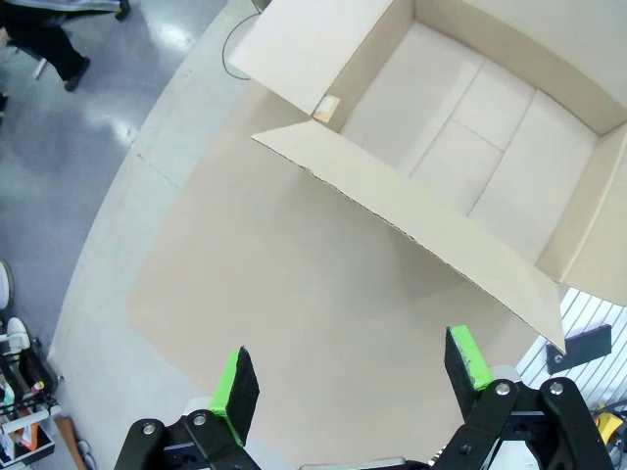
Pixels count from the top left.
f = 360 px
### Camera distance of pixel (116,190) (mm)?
1723 millimetres

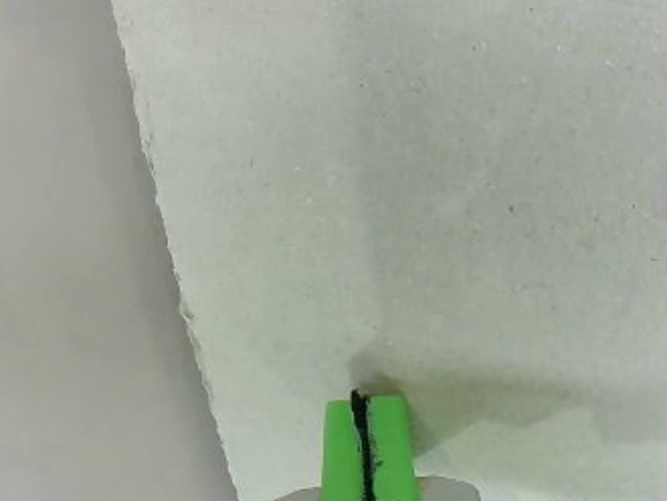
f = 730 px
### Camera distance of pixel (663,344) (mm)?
130 millimetres

